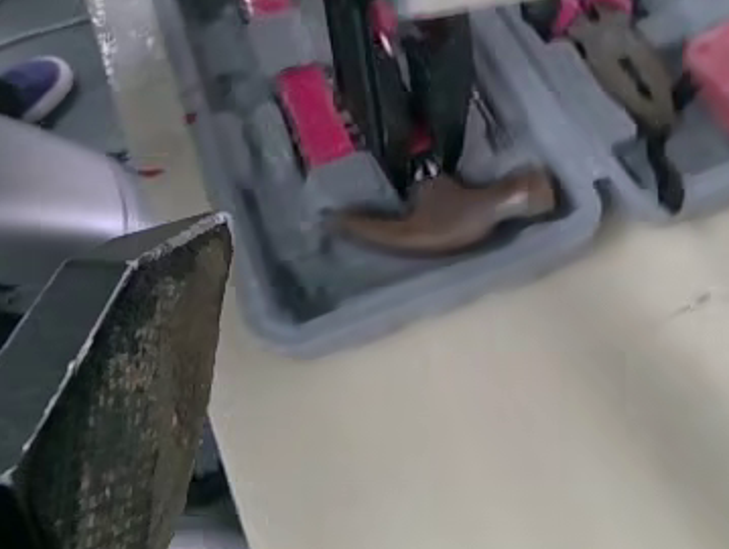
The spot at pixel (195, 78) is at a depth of 301 mm.
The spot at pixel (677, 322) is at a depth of 250 mm.
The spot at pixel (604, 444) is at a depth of 236 mm.
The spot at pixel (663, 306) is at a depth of 253 mm.
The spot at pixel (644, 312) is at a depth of 252 mm.
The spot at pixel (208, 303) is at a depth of 95 mm.
